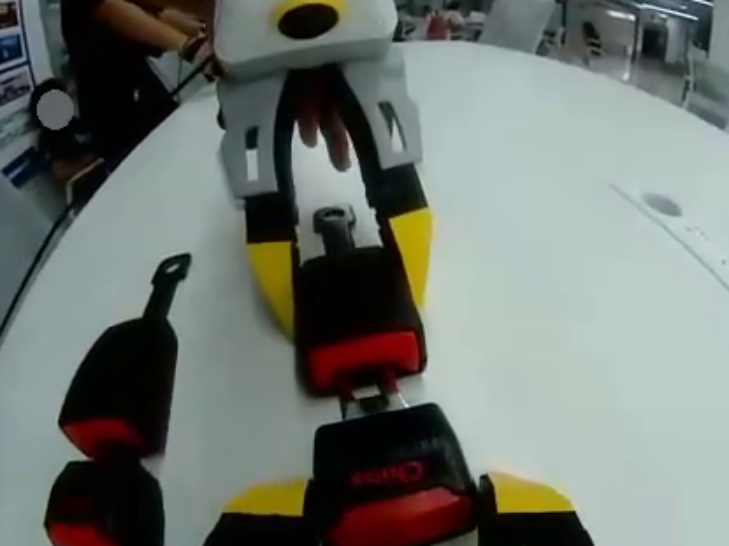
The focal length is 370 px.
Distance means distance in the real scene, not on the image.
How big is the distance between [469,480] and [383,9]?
0.18m

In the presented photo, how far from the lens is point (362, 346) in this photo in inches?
5.51

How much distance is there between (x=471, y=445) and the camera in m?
0.13

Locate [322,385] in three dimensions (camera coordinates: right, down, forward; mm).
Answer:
(-17, 45, 145)

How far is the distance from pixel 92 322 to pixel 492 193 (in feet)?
1.04

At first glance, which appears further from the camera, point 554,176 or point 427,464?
point 554,176

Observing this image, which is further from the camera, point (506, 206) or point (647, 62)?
point (647, 62)

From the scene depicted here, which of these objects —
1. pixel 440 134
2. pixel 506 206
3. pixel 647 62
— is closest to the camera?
pixel 506 206

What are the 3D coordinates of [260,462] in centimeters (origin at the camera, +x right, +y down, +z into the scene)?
(-4.3, 7.4, 13.0)

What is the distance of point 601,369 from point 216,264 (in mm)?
239

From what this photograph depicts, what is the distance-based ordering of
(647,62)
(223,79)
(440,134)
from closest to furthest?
(223,79) → (440,134) → (647,62)

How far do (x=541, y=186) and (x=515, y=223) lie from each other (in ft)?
0.24

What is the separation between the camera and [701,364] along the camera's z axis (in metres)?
0.13

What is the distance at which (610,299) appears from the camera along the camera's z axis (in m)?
0.18

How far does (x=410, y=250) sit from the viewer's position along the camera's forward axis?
0.17m

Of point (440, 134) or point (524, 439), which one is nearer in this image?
point (524, 439)

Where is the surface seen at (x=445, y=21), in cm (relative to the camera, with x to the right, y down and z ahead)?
(90.0, -308.0, 367.8)

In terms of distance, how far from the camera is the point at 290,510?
78mm

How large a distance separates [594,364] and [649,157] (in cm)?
37.1

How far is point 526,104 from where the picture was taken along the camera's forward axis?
48.7 cm

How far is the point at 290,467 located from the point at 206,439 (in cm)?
4.3

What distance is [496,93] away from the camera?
537 mm

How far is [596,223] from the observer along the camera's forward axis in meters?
0.24
